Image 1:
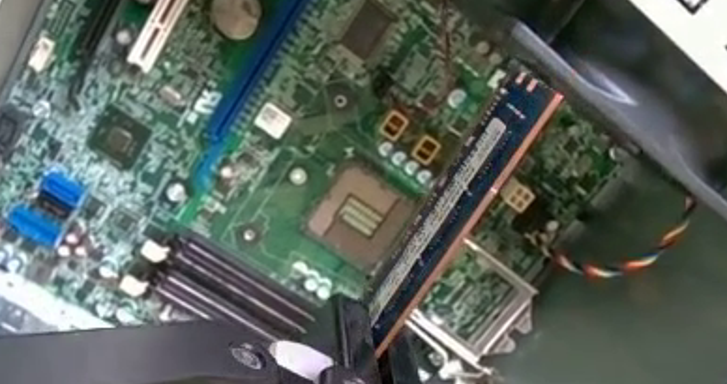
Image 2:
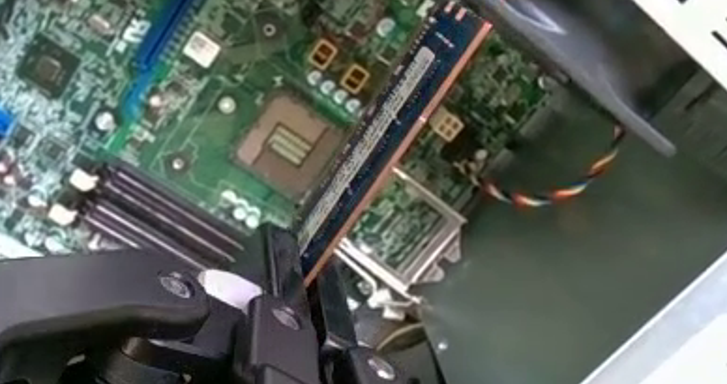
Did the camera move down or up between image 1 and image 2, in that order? down
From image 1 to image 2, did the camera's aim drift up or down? down
